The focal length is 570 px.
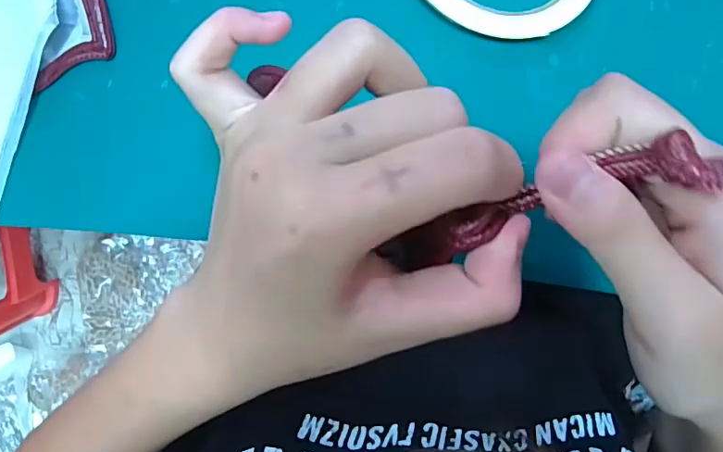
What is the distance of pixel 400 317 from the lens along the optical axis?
0.153 meters

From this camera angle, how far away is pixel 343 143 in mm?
135

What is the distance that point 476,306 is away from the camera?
0.490ft

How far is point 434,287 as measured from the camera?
153 mm

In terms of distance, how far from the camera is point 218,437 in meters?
0.225

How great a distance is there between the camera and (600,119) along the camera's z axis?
0.137 metres

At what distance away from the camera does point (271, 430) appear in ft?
0.712

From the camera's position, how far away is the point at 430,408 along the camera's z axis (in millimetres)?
236
